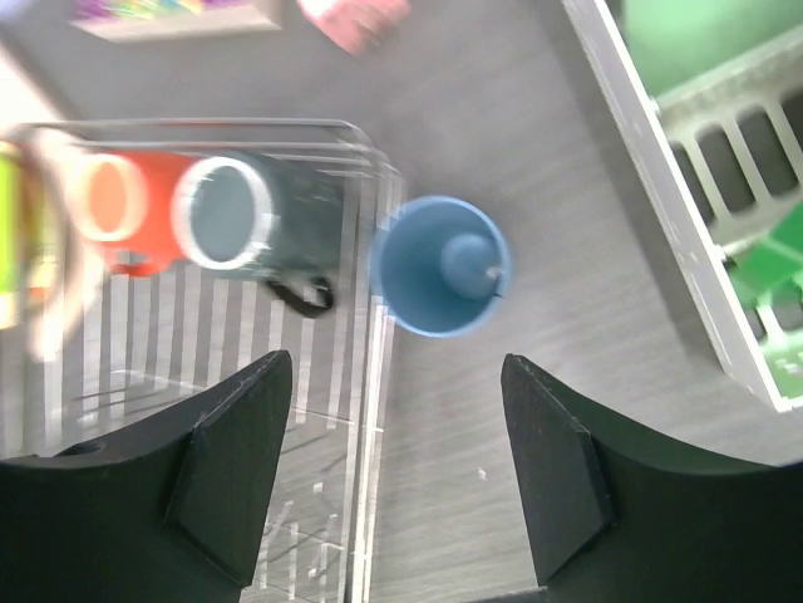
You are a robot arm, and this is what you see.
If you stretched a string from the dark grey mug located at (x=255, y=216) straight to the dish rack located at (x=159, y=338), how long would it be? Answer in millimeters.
Around 253 mm.

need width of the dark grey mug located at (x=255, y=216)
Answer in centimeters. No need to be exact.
My estimate is 8 cm.

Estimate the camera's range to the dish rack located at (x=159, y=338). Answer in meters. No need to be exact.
I'd say 0.49 m.

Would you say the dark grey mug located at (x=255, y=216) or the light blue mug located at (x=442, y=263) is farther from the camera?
The light blue mug, by depth.

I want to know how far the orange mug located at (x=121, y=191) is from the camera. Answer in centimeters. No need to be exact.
That's 33 cm.

